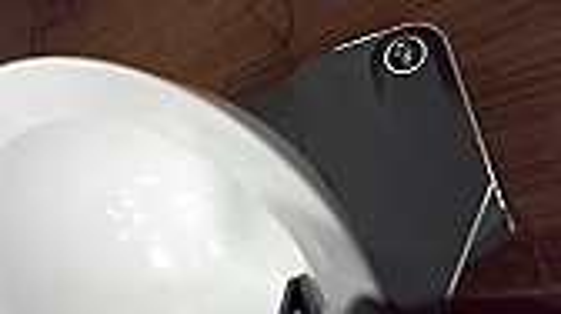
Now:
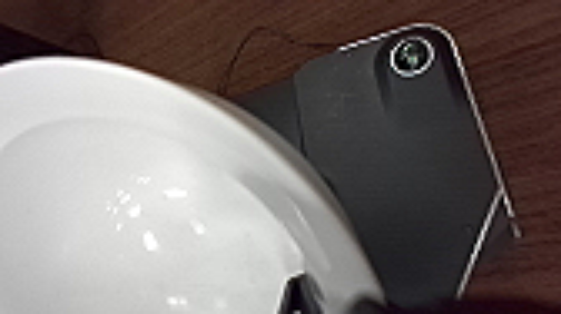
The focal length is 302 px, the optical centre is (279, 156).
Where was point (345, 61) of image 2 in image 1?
[340, 61]
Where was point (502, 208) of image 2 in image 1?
[494, 203]
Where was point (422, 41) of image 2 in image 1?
[416, 41]
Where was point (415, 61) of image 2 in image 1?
[409, 60]
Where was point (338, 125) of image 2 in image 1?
[335, 124]
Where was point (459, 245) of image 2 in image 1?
[452, 239]
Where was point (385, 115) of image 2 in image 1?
[380, 113]
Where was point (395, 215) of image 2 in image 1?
[391, 211]
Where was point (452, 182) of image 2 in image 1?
[446, 177]
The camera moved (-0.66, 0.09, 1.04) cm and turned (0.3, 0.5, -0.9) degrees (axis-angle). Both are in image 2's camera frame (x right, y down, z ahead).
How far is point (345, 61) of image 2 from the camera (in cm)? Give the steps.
Same point in image 1: (340, 61)
Lens distortion: small
Without the rotation = (340, 61) rotated by (-0.3, -0.5, 0.9) degrees = (339, 64)
Shift in x = 339 - 345 = -6 px, too small to triangulate
Depth: about 46.0 cm
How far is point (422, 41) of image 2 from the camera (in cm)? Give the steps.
Same point in image 1: (416, 41)
Lens distortion: small
Without the rotation = (416, 41) rotated by (-0.3, -0.5, 0.9) degrees = (414, 45)
Shift in x = 414 - 422 = -8 px, too small to triangulate
Depth: about 40.5 cm
